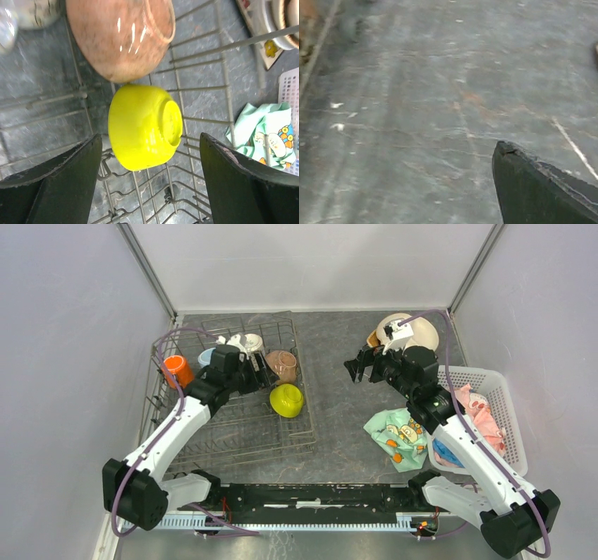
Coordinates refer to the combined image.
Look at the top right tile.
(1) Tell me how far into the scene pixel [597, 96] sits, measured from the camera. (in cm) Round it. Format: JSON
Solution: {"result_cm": 44}
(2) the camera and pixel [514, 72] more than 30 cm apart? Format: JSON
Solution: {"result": true}
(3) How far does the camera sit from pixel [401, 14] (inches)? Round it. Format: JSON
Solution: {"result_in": 20}
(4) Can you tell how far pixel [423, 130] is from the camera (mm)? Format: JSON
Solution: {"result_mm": 446}
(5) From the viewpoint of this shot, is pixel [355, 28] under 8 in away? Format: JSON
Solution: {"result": false}
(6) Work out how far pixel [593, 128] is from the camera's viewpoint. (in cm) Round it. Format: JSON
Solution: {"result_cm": 43}
